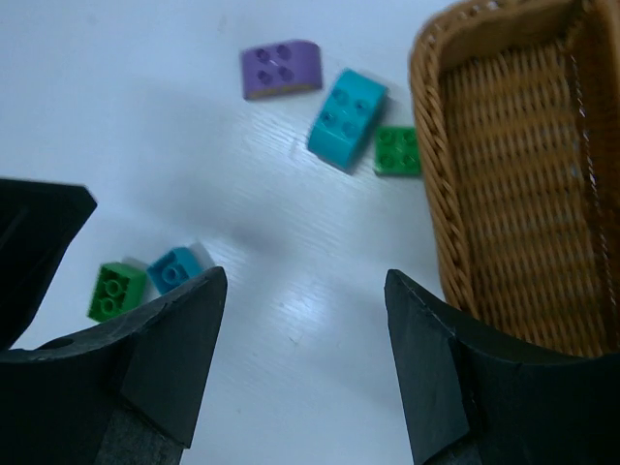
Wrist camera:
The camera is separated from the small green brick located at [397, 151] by 26.2 centimeters.
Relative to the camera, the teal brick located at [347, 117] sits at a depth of 25.2 centimeters.
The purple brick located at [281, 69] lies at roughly 27.6 centimeters from the camera.
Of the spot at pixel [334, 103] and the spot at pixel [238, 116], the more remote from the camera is the spot at pixel [238, 116].
